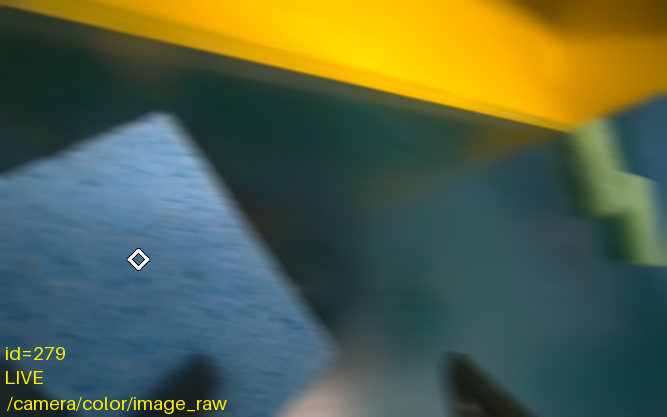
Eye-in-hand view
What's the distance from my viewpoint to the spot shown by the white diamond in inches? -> ~3.2 inches
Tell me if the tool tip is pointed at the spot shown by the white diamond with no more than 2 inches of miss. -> no
